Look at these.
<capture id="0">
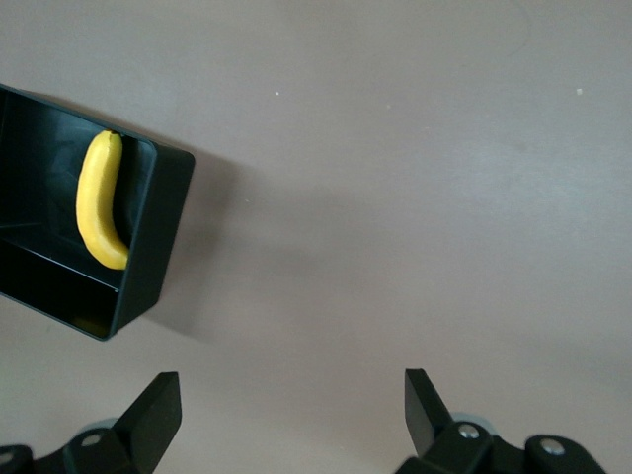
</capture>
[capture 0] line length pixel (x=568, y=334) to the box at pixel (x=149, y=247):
0.497 m
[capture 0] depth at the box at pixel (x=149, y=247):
0.455 m
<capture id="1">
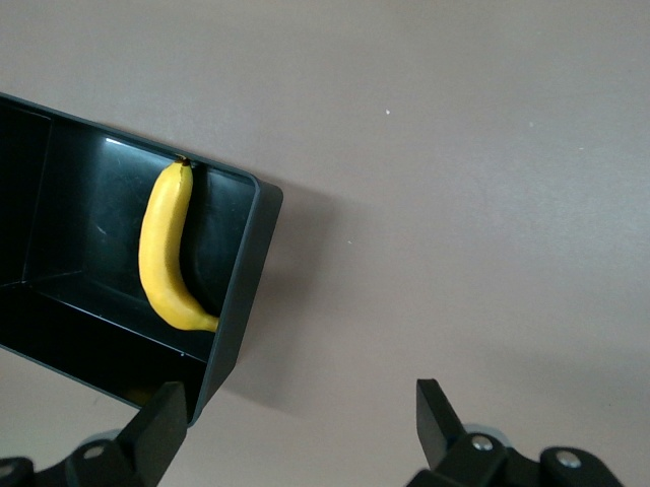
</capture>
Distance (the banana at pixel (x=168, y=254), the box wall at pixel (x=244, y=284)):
0.104 m
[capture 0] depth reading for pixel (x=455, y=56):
0.417 m
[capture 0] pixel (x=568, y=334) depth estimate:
0.432 m
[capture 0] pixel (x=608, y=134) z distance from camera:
0.397 m
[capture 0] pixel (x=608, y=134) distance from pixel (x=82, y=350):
0.745 m
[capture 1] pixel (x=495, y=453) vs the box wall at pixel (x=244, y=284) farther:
The box wall at pixel (x=244, y=284)
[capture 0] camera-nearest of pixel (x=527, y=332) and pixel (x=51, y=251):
Pixel (x=527, y=332)
